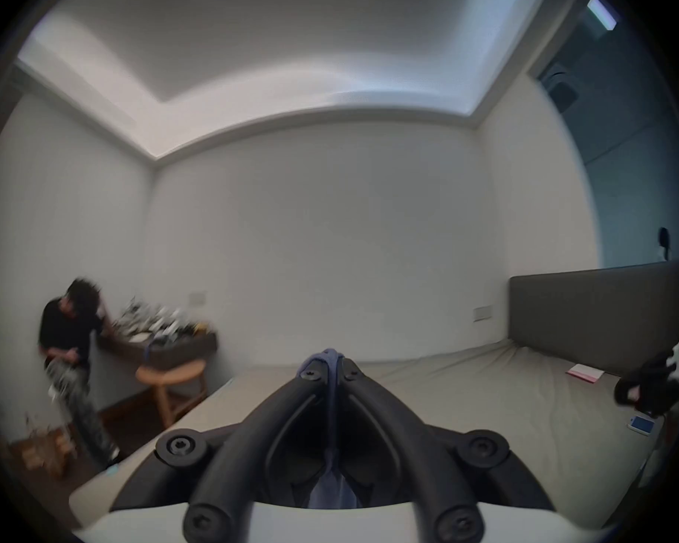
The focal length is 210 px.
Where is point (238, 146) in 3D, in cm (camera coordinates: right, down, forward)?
(-89.0, -111.3, 152.5)

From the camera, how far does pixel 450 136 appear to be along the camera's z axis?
1441 mm

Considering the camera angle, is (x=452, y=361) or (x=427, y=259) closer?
(x=452, y=361)

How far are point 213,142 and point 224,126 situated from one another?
0.173m

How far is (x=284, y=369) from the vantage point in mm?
1295

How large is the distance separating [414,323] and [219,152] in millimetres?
2173

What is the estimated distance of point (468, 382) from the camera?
87.2 cm

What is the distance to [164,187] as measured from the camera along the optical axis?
5.063 feet

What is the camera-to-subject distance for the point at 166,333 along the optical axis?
1008 mm

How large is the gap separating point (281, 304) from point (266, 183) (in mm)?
934

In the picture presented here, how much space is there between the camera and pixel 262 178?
4.874 ft

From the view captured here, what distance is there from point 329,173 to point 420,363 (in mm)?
1480

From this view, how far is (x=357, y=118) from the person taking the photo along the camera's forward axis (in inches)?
57.24

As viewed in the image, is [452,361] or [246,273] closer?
[452,361]

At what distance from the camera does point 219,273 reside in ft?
4.754

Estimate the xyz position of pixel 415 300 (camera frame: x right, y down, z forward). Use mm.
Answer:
(519, 201, 1380)

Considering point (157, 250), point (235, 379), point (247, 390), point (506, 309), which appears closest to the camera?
point (247, 390)

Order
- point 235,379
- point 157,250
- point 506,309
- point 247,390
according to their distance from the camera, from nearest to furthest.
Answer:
point 247,390
point 235,379
point 506,309
point 157,250

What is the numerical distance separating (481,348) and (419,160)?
1.512 m

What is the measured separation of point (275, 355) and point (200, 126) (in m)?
2.231

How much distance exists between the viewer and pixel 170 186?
1.539m

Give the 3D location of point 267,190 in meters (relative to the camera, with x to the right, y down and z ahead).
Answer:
(-0.546, -0.623, 1.476)
